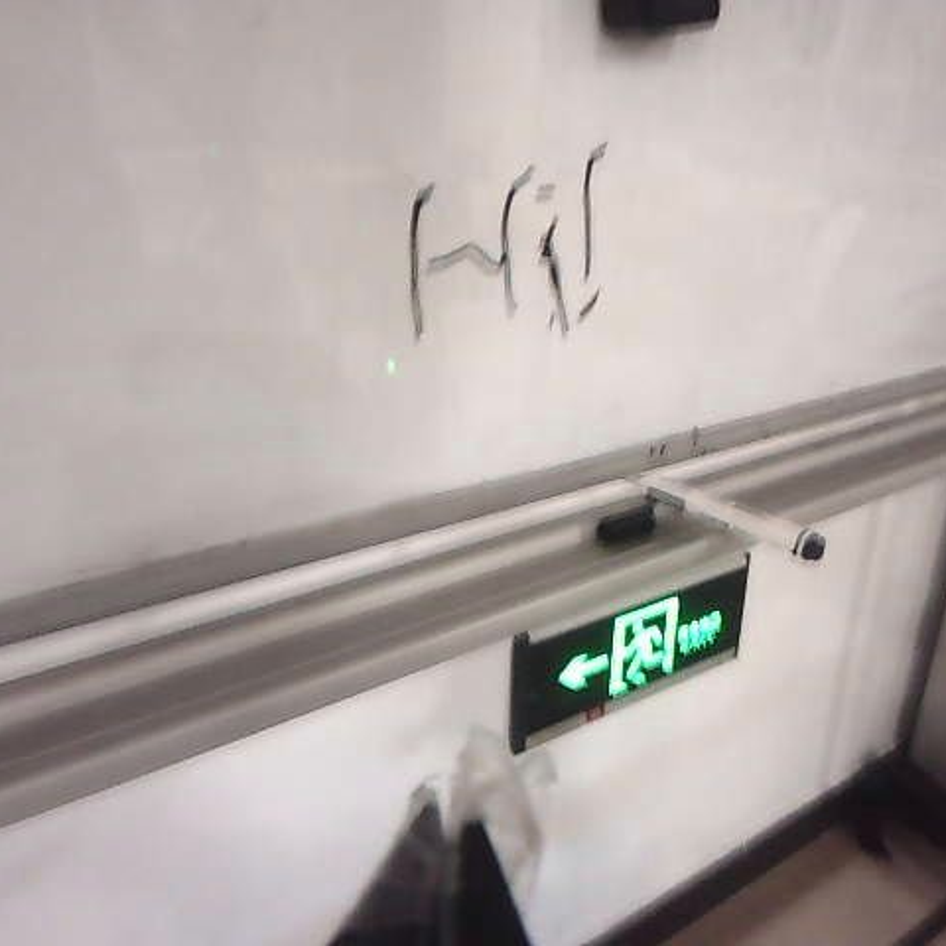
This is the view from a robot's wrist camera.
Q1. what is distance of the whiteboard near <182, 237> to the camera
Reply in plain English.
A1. Roughly 328 mm.

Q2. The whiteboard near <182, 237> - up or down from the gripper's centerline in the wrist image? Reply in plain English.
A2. Move the hand up.

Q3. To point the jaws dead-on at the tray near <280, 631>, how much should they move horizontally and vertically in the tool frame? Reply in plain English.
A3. In the gripper frame, pointing the fingers straight at the tray near <280, 631> calls for a shift of 100 mm left and 69 mm down.

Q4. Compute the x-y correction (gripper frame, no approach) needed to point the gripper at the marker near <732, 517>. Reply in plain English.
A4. The gripper should go 119 mm right and 67 mm down.

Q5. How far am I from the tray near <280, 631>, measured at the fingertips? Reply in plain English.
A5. approx 205 mm

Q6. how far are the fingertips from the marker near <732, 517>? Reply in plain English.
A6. 309 mm from the fingertips.

